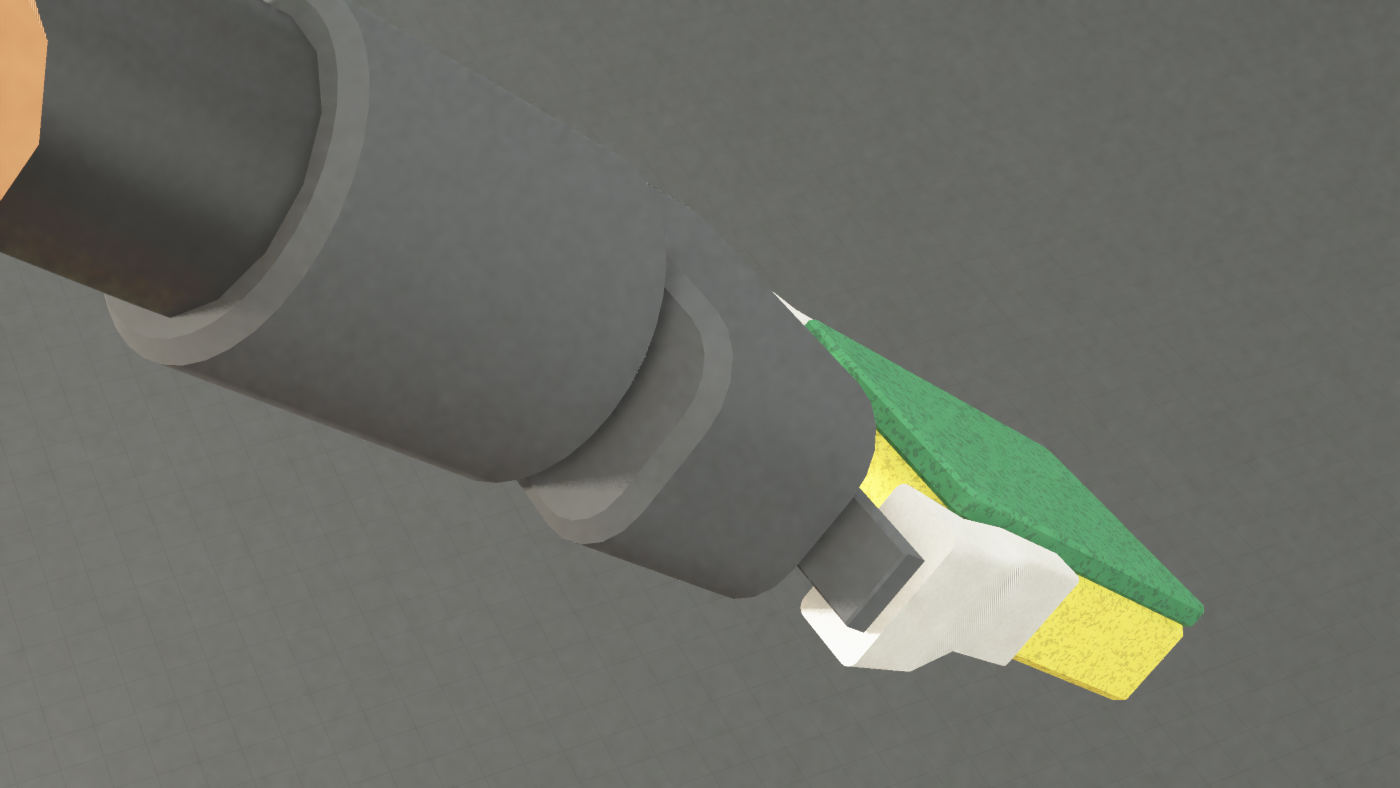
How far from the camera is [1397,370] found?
1037 mm

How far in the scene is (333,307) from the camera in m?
0.277

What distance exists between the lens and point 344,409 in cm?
29.7

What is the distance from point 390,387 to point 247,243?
33 millimetres

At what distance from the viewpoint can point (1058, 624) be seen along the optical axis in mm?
418

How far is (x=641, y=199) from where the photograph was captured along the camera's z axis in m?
0.320

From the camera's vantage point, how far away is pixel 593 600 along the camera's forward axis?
882 mm

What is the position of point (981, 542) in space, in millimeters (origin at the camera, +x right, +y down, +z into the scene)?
(49, 26, 350)

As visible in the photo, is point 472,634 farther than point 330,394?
Yes

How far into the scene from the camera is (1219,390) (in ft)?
3.334

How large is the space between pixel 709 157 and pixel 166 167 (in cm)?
88.8

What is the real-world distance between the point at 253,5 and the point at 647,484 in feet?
0.305

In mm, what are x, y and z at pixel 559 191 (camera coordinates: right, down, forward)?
(-21, -30, 302)

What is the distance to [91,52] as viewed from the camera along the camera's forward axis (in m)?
0.248

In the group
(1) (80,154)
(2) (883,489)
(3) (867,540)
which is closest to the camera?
(1) (80,154)

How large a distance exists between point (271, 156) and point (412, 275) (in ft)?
0.086

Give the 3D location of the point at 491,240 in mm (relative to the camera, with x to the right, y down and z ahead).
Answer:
(-30, -22, 289)

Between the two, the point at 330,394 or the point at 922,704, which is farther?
the point at 922,704

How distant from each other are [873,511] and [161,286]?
127 mm

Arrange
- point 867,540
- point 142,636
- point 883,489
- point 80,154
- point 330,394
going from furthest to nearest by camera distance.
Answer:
point 142,636, point 883,489, point 867,540, point 330,394, point 80,154

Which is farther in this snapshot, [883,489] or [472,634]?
[472,634]

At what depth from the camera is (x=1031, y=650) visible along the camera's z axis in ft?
1.374

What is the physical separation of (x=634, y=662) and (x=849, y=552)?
527 millimetres
